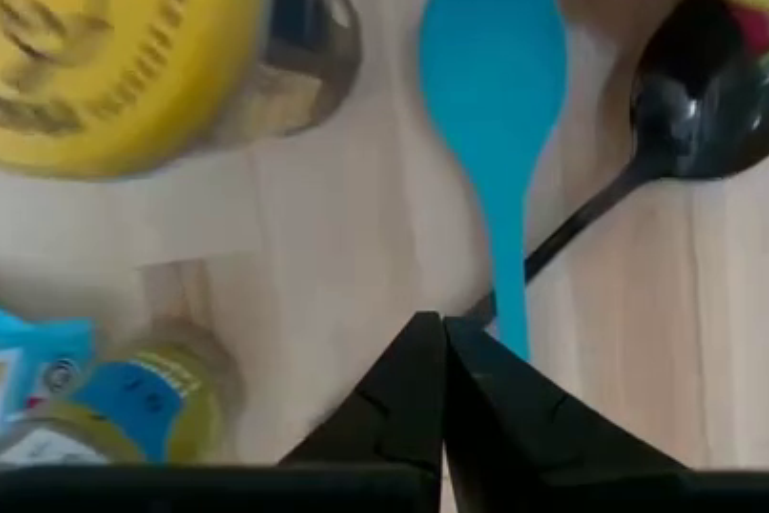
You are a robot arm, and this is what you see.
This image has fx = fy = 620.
- If my eyes are on the blue spoon seen at (493, 44) and I'm where the camera is, should I glance left or right to spot the black ladle seen at (722, 102)?
- Right.
- Does the right side of the frame lie nearer to the black ladle seen at (722, 102) than the left side does?
- Yes.
